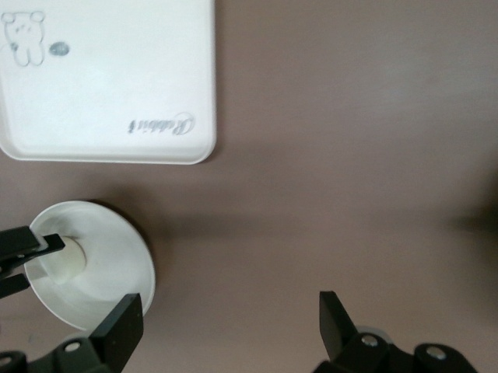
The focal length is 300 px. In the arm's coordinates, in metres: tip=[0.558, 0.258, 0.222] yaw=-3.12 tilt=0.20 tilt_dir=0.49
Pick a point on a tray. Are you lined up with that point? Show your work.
Tray: at (107, 81)
Going straight down, the gripper lands at: (271, 201)
Offset right in the picture ≈ -0.198 m
Offset up in the picture ≈ 0.145 m
Picture right, in the arm's axes = (cos(yaw), sin(yaw)) = (cos(-3.12), sin(-3.12)) = (-1.000, -0.022)
Picture up, in the arm's axes = (-sin(yaw), cos(yaw)) = (0.022, -1.000)
Move = offset right × picture right + offset up × picture up = -0.198 × (-1.000, -0.022) + 0.145 × (0.022, -1.000) = (0.201, -0.141) m
Goal = tip + move = (0.558, 0.258) + (0.201, -0.141) = (0.759, 0.117) m
Length of the move = √(0.201² + (-0.141)²) = 0.246 m
Lined up (within 0.02 m)? 0.246 ≥ 0.02, so no
